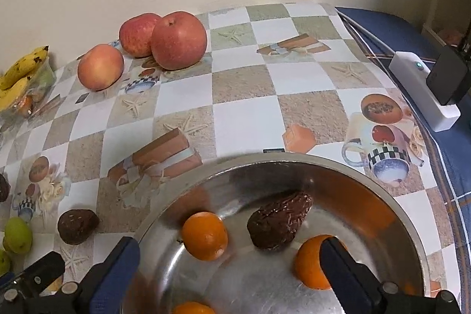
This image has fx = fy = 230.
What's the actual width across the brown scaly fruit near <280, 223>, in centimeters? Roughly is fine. ~3 centimeters
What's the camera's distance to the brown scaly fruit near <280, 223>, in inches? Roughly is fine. ~6 inches
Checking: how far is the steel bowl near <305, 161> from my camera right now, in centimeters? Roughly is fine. ~17 centimeters
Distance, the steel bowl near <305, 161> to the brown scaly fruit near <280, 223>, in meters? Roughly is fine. ~0.05 meters
